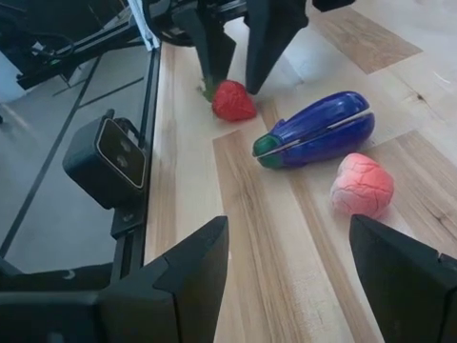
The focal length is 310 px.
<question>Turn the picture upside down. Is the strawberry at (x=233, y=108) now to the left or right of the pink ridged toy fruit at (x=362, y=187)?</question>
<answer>right</answer>
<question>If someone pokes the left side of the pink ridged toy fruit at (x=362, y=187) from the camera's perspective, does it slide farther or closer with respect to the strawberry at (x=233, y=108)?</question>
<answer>farther</answer>
